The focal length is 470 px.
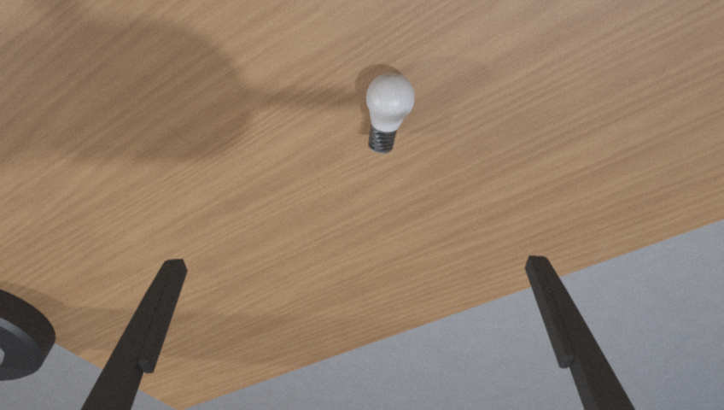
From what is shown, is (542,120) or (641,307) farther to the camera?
(641,307)

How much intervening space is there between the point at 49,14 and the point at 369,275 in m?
0.202

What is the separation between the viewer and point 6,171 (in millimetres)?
239

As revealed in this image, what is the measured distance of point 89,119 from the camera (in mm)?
219

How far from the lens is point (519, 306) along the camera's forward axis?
1.652 m

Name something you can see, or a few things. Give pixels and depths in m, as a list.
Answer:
- bulb (388,109): 0.192 m

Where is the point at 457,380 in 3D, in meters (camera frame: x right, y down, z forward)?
(0.400, 0.736, 1.979)

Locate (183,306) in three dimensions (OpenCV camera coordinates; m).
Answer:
(-0.117, 0.066, 0.309)

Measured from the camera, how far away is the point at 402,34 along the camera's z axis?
0.631ft

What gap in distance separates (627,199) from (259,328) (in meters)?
0.240

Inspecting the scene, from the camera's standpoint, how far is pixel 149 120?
0.219 m

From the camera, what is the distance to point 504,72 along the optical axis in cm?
20.3

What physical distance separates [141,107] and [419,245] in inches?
6.31

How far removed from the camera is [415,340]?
1792 mm

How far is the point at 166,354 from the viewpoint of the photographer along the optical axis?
0.346m

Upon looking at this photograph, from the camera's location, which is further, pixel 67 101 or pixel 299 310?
pixel 299 310

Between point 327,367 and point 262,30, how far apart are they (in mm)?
1883

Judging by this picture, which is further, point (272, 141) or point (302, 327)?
point (302, 327)
